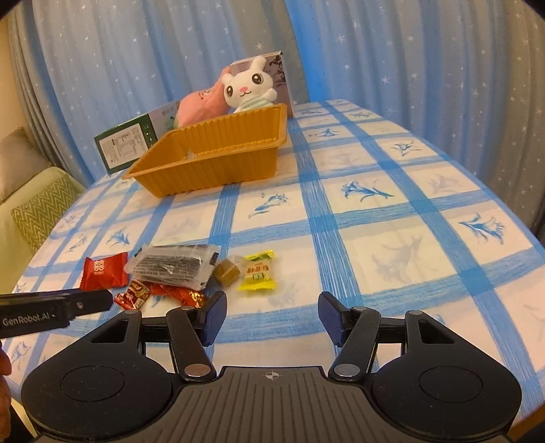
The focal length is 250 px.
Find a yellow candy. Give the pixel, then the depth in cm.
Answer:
(257, 271), 22.1 cm

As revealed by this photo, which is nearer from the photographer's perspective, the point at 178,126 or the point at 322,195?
the point at 322,195

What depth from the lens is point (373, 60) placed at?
0.639 meters

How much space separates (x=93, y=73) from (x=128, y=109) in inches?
12.47

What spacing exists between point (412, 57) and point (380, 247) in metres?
0.754

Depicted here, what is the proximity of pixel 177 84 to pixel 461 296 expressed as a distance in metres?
1.098

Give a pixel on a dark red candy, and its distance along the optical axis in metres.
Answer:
(136, 293), 0.228 metres

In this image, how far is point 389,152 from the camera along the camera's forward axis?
37.6 cm

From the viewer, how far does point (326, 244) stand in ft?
0.810

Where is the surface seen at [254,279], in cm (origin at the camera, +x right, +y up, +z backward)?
(-1.5, -3.8, -21.7)

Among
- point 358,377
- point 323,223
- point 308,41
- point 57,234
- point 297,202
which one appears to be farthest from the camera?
point 308,41

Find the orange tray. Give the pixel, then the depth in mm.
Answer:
[211, 170], 368 mm

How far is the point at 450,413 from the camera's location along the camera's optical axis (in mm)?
34

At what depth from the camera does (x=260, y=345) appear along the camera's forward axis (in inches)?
7.00

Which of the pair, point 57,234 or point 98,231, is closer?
point 98,231

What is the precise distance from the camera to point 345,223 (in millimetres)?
265

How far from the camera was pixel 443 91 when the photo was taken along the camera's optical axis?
63.6 centimetres

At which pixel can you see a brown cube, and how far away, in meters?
[227,271], 0.228 meters

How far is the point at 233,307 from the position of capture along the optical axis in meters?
0.212

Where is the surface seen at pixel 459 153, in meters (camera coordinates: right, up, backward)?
(0.743, 0.326, -0.767)

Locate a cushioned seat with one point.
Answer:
[41, 211]

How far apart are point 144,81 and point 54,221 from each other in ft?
2.680
